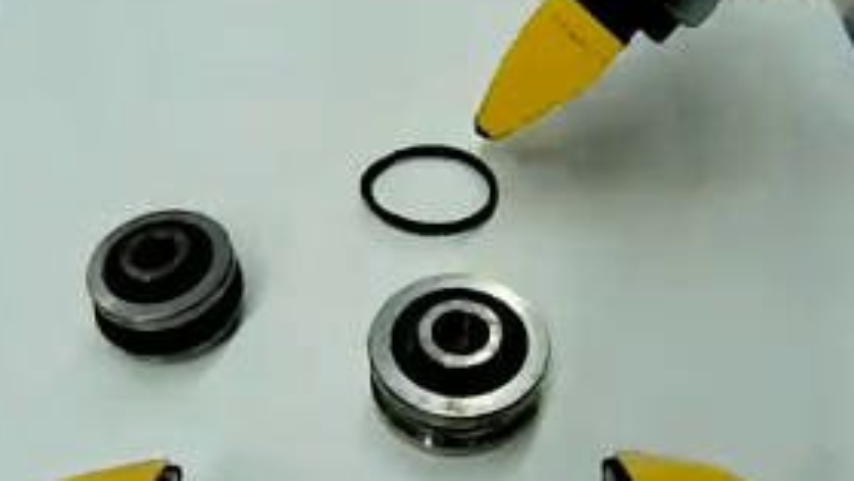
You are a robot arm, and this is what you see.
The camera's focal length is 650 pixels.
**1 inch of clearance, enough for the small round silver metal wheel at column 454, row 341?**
nope

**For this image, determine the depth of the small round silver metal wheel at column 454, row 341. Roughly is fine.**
Around 6 inches.

